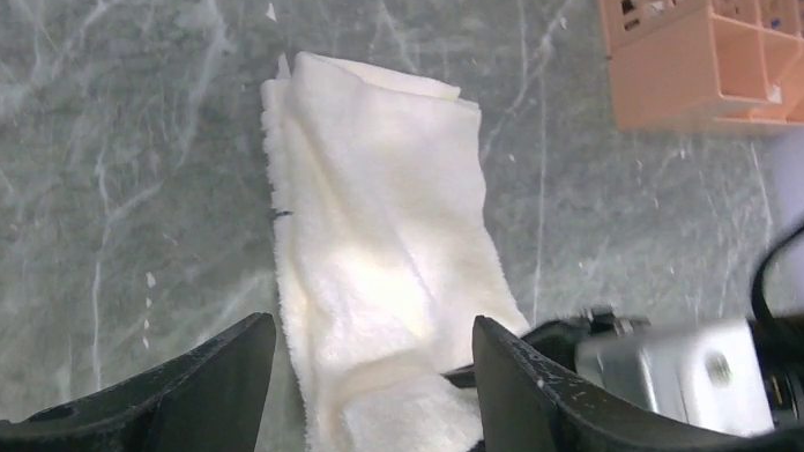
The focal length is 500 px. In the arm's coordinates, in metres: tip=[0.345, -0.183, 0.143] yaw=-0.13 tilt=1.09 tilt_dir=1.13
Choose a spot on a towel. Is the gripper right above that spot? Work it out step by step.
Towel: at (392, 279)
Spot straight below the gripper: (250, 322)
Gap right in the image ≈ 0.073 m
Gap up in the image ≈ 0.025 m
Image right, in the arm's axes = (cos(yaw), sin(yaw)) = (cos(-0.13), sin(-0.13)) = (0.992, -0.130)
Image up, in the arm's axes = (-sin(yaw), cos(yaw)) = (0.130, 0.992)
Move = gap right × image right + gap up × image up = 0.073 × (0.992, -0.130) + 0.025 × (0.130, 0.992) = (0.076, 0.015) m
Target = tip + move = (0.345, -0.183) + (0.076, 0.015) = (0.421, -0.168) m
Length of the move = √(0.076² + 0.015²) = 0.077 m
Lined up (within 0.02 m)? 0.077 ≥ 0.02, so no
